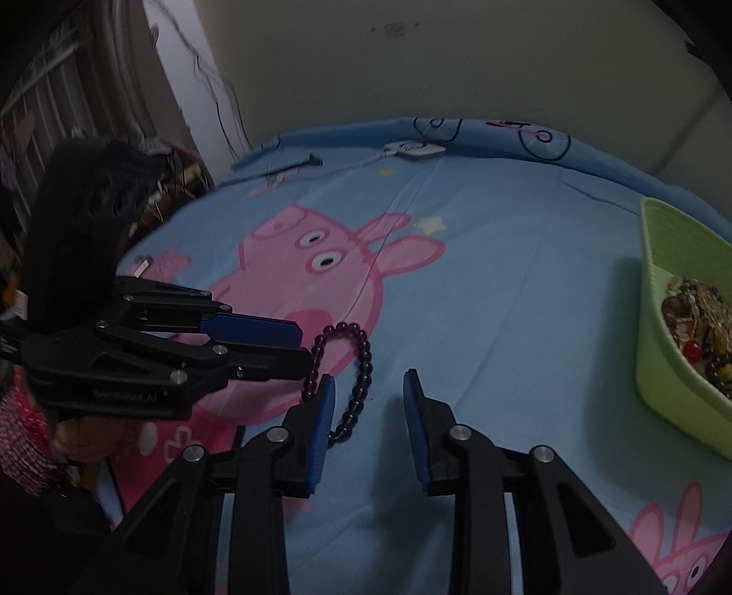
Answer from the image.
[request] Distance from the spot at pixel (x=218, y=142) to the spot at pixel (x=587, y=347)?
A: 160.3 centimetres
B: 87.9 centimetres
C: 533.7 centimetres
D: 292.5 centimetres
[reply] B
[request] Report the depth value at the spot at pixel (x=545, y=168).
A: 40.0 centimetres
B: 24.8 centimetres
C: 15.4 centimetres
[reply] B
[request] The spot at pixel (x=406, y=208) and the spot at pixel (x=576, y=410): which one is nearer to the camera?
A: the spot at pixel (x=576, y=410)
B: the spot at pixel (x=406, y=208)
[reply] A
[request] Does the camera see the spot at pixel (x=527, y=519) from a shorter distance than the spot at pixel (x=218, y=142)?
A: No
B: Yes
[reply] B
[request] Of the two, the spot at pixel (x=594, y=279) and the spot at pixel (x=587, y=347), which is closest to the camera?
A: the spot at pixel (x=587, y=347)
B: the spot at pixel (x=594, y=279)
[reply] A
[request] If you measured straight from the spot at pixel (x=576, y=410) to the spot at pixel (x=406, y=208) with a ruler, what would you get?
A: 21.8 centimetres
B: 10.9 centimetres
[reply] A
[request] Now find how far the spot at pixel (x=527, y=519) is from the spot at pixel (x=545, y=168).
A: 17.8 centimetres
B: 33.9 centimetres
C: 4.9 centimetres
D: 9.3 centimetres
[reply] B
